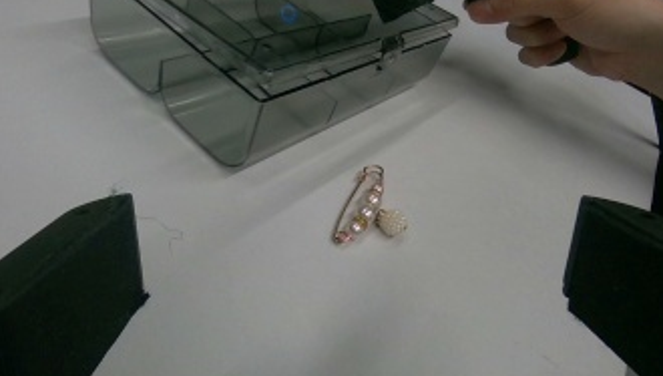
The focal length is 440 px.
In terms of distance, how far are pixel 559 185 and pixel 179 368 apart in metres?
0.26

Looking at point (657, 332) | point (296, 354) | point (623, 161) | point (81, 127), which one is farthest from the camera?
point (623, 161)

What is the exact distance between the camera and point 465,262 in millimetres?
208

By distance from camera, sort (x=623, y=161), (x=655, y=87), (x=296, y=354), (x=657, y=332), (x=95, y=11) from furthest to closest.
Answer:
1. (x=623, y=161)
2. (x=655, y=87)
3. (x=95, y=11)
4. (x=296, y=354)
5. (x=657, y=332)

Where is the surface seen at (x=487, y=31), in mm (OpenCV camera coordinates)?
(167, -169, 471)

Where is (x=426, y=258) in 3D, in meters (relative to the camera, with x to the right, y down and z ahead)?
(0.043, 0.032, 0.200)

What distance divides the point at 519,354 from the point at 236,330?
0.378ft

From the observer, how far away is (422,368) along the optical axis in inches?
6.31

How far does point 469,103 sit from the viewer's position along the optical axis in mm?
329

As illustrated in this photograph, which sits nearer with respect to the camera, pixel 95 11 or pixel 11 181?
pixel 11 181

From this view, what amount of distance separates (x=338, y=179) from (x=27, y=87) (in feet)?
0.49

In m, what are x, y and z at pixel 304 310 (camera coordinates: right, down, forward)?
(-0.010, 0.045, 0.160)

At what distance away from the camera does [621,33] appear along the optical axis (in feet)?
0.93

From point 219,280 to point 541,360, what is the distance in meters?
0.13

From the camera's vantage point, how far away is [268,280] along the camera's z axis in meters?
0.16

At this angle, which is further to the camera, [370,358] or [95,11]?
[95,11]

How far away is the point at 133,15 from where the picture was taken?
195mm

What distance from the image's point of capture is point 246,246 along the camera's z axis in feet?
0.56

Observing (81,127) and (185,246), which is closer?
(185,246)

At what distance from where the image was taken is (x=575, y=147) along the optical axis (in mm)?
339

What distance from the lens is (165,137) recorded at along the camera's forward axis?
0.20m

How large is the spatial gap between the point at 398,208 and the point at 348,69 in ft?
0.24

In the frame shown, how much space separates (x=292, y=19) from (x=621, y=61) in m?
0.23
